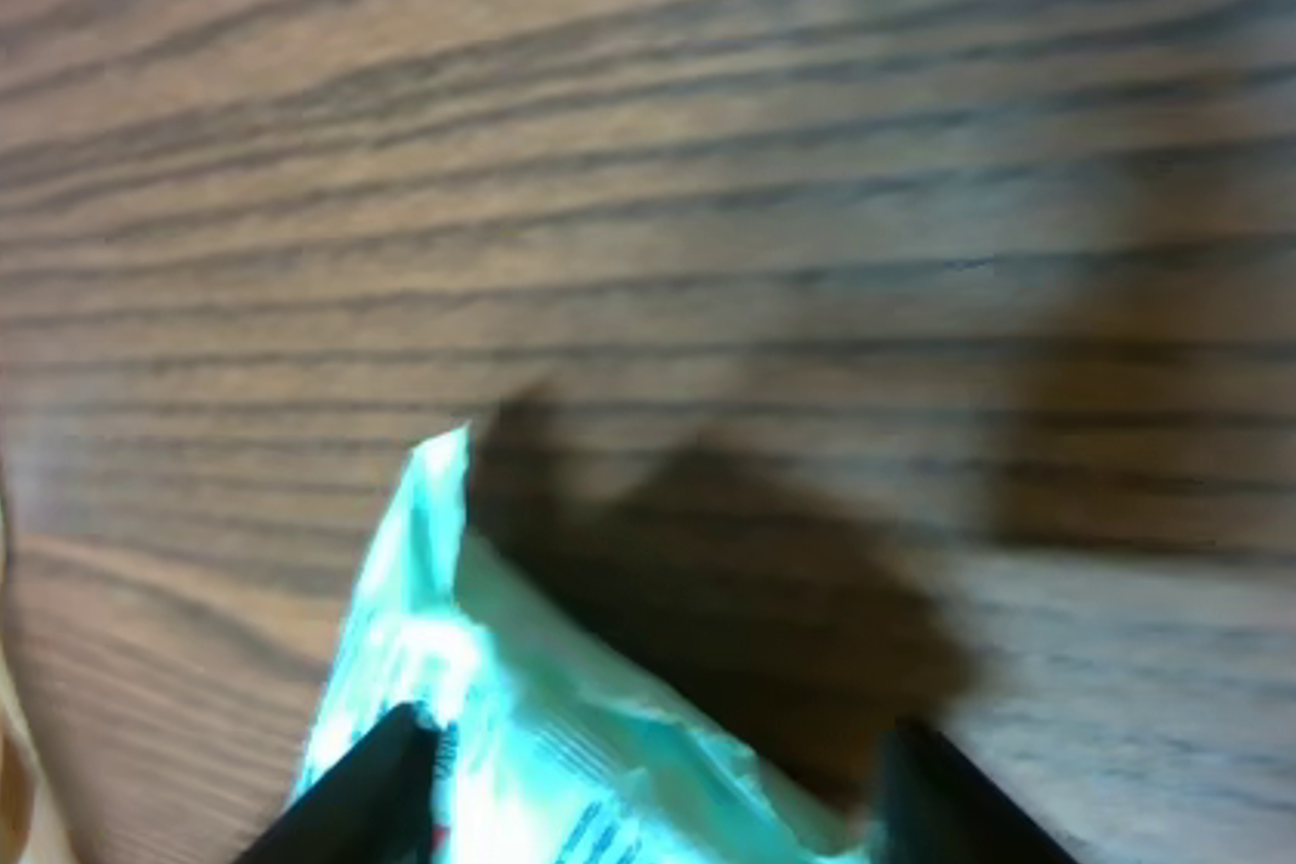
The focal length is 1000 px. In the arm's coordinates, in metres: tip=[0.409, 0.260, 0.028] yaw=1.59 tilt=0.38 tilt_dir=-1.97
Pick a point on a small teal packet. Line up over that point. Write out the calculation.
Small teal packet: pixel (631, 843)
Spot straight below the gripper: (782, 604)
Offset right in the image ≈ -0.005 m
Offset up in the image ≈ -0.010 m
Image right, in the arm's axes = (cos(yaw), sin(yaw)) = (cos(1.59), sin(1.59)) = (-0.019, 1.000)
Image up, in the arm's axes = (-sin(yaw), cos(yaw)) = (-1.000, -0.019)
Move = offset right × image right + offset up × image up = -0.005 × (-0.019, 1.000) + (-0.010) × (-1.000, -0.019) = (0.010, -0.005) m
Target = tip + move = (0.409, 0.260) + (0.010, -0.005) = (0.419, 0.255) m
Length of the move = √(0.010² + (-0.005)²) = 0.011 m
Lined up before moving (within 0.02 m)? 0.011 < 0.02, so yes
